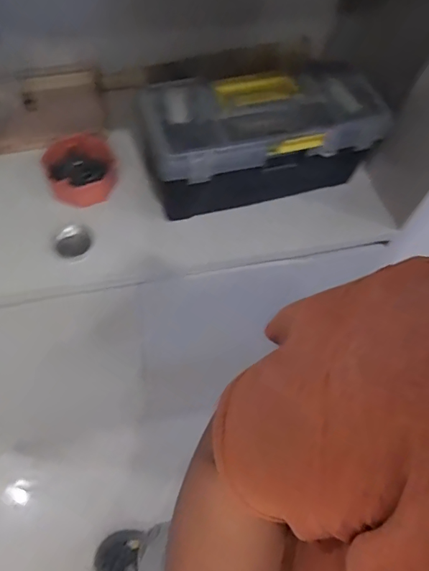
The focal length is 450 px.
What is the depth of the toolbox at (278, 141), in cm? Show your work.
Opposite edges: (144, 158), (388, 106)
Real span ≈ 34.6 cm
Apparent span = √((388 - 144)² + (158 - 106)²) = 249 px
Distance = focal length · real span / apparent span = 450 · 34.6 / 249 = 62.5 cm
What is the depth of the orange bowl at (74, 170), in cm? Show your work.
Opposite edges: (43, 170), (117, 170)
Real span ≈ 10.7 cm
Apparent span = 117 - 43 = 74 px
Distance = focal length · real span / apparent span = 450 · 10.7 / 74 = 65.1 cm
